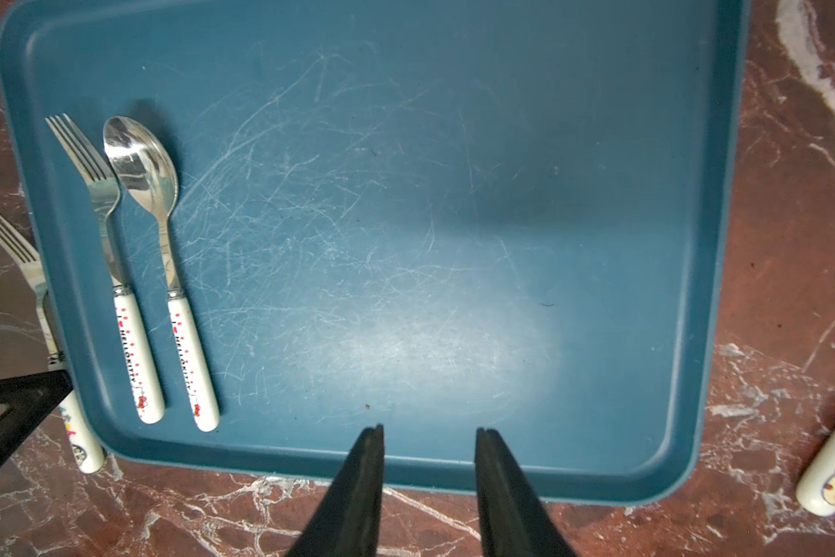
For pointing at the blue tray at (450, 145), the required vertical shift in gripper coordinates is up.
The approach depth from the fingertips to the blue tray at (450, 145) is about 10.9 cm.
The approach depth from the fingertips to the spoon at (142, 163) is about 11.2 cm.
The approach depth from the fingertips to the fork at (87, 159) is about 13.1 cm.
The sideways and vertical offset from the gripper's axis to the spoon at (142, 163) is 15.2 cm left and 5.2 cm up.
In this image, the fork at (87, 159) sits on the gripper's left.
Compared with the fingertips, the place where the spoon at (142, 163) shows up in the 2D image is higher.
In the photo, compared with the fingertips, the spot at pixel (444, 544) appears lower.
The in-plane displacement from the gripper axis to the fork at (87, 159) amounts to 20.0 cm left and 5.0 cm up.
